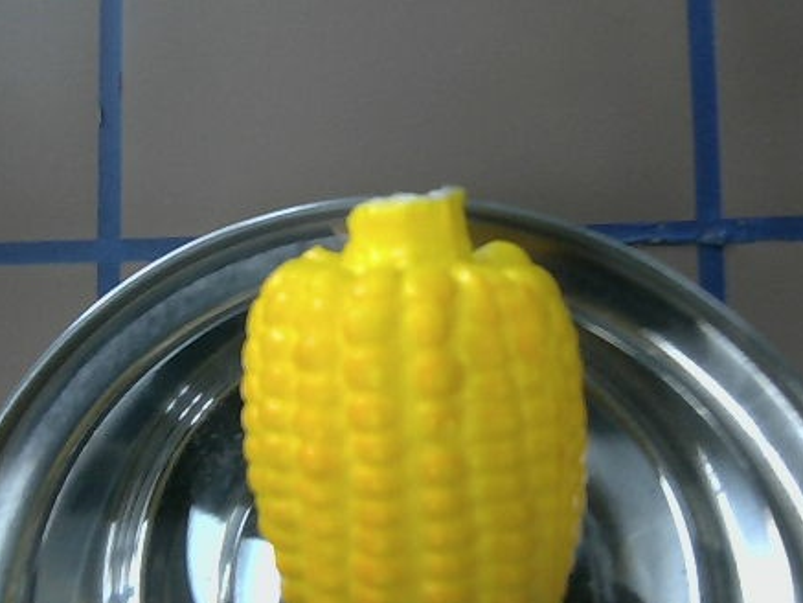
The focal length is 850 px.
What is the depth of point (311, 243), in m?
0.22
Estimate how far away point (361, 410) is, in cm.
11.2
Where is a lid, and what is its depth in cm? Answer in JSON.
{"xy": [105, 550], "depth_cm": 26.7}
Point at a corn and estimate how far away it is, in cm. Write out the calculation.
Position in the image: (414, 398)
Opposite edges: (248, 461), (583, 461)
Size in pixels = 583 − 248 = 335 px
Physical size ≈ 4.8 cm
Distance from the camera = focal length × physical size ÷ size in pixels = 850 × 4.8 ÷ 335 = 12.2 cm
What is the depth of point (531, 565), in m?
0.12
